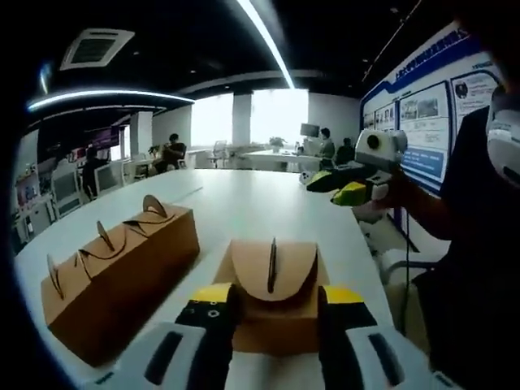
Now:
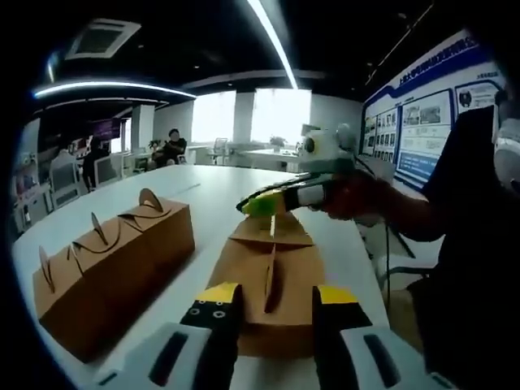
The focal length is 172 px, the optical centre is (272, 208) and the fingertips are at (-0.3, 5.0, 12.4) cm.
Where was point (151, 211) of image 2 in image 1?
[155, 217]
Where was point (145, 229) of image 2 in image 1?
[150, 234]
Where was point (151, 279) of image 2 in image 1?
[157, 282]
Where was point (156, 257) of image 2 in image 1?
[162, 261]
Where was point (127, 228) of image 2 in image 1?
[132, 234]
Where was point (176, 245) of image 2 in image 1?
[181, 249]
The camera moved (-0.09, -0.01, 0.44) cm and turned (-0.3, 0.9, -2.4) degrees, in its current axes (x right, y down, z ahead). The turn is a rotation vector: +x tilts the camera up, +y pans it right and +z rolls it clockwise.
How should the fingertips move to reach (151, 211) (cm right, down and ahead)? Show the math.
In image 1: (155, 217)
Lens distortion: too large to triangulate
Depth by eye ≈ 20.6 cm
Right of the camera ≈ -17.8 cm
Down from the camera ≈ 0.4 cm
From the fingertips = (right, down, depth) - fingertips = (-17.8, 0.4, 20.6) - (-0.3, 5.0, 12.4) = (-17.5, -4.6, 8.2) cm
Between the fingers? no
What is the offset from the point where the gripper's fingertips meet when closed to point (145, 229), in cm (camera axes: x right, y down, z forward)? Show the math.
In image 1: (150, 234)
Lens distortion: too large to triangulate
Depth by eye ≈ 17.0 cm
Right of the camera ≈ -15.8 cm
Down from the camera ≈ 2.6 cm
From the fingertips = (right, down, depth) - fingertips = (-15.8, 2.6, 17.0) - (-0.3, 5.0, 12.4) = (-15.5, -2.4, 4.6) cm
Between the fingers? no
